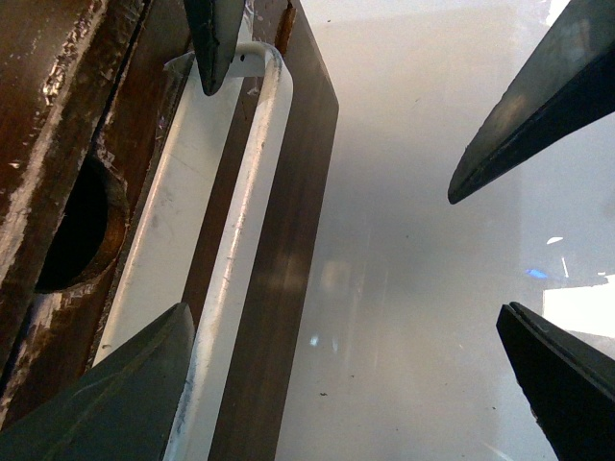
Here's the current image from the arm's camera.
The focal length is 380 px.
- How far does the hand have to reach forward to get level with the handle at [241, 241]? Tell me briefly.
- I'd say 0.02 m.
- What left-right shift would put the TCP in line with the handle at [241, 241]? Tell me briefly.
- Close to 0.03 m left.
- Does the drawer at [53, 105] lie left or right of the jaws? Tell me briefly.
- Left, no doubt.
- tcp to the drawer at [53, 105] along the approach axis, how far
Tell me briefly.
- The drawer at [53, 105]: 0.02 m.
